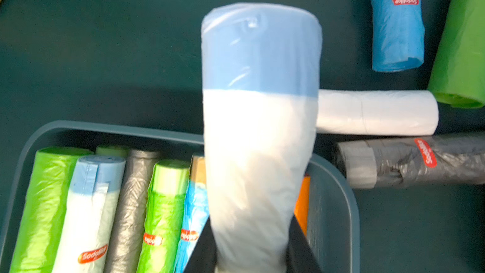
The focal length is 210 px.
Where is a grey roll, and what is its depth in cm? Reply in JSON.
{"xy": [125, 244], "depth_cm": 22.5}
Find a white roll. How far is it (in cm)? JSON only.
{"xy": [388, 113], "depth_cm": 22.0}
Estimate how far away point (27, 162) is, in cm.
22.7
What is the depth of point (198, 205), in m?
0.219
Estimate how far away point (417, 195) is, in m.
0.239
